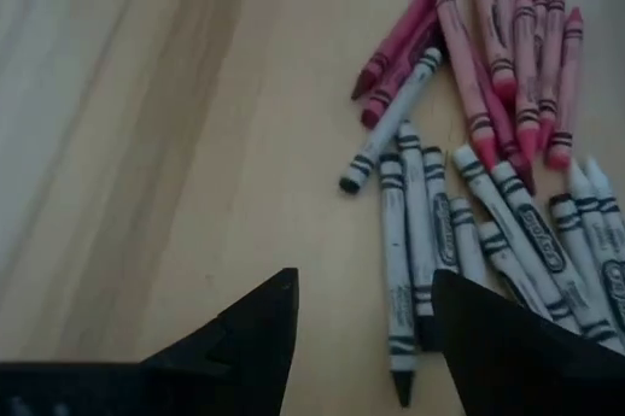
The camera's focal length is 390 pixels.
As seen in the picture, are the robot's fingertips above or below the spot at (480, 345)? above
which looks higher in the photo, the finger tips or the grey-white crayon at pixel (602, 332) the finger tips
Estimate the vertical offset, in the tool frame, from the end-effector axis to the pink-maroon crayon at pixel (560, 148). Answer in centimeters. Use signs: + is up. 2.8
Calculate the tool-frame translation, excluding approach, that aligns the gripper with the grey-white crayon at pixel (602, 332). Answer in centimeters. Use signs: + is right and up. (8.5, -2.8)
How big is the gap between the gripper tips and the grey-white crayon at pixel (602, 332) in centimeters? 9.2
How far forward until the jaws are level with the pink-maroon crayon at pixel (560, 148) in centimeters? 6.9
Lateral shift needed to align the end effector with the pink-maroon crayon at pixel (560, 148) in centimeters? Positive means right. 8.6
